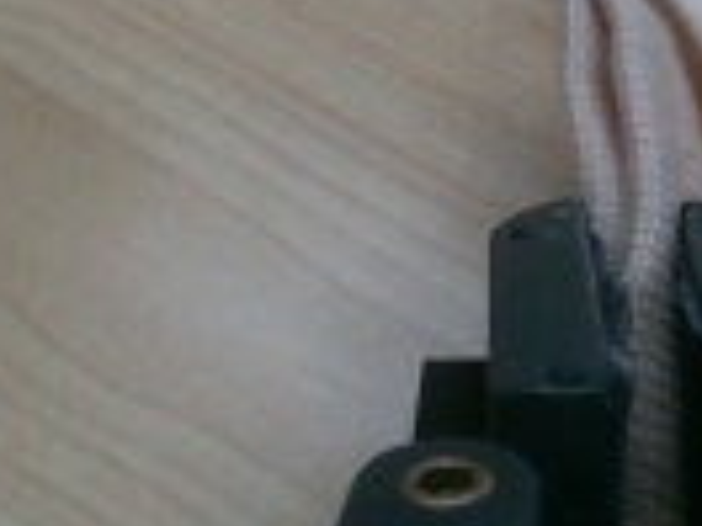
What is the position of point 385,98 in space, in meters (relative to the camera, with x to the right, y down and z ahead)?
(0.004, -0.019, 0.132)

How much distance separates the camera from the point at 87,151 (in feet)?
0.434

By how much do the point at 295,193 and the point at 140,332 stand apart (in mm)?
21

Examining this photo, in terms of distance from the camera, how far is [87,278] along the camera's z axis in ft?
0.406

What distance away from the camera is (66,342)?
120mm

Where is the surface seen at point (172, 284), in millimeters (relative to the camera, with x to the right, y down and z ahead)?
(-17, 2, 122)

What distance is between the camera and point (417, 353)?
0.378 ft

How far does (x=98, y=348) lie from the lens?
0.119 meters

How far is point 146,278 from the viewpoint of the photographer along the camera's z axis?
0.403ft

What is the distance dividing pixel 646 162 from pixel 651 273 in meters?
0.011

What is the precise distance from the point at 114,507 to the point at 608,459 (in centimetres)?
5.4

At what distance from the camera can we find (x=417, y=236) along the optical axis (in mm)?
122

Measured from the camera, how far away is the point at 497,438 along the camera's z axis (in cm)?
7.5

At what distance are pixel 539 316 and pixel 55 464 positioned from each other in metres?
0.053

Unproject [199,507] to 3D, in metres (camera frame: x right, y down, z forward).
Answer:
(-0.013, 0.022, 0.110)

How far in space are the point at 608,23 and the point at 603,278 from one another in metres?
0.035

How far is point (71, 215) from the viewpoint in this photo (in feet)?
0.420

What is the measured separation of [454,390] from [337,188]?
1.78 inches

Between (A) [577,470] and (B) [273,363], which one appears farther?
(B) [273,363]
